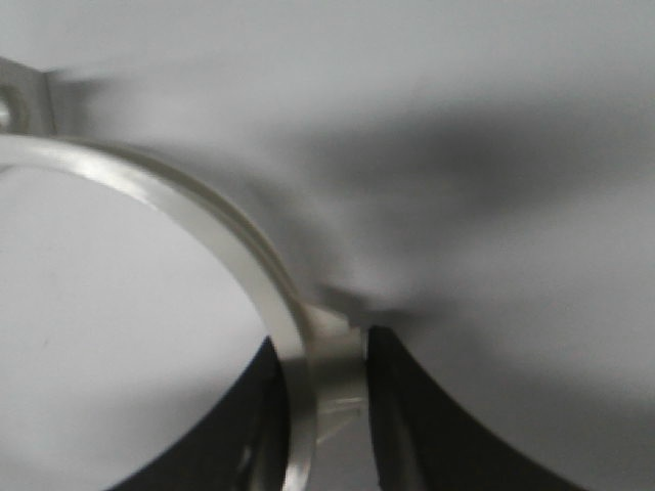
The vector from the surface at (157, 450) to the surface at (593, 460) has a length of 11.5 centimetres.
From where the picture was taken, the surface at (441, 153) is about 12.8 centimetres away.
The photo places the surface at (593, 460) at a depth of 13.1 centimetres.
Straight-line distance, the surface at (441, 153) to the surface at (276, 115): 4.3 centimetres.
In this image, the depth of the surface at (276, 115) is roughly 12.9 centimetres.
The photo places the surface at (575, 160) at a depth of 12.6 centimetres.
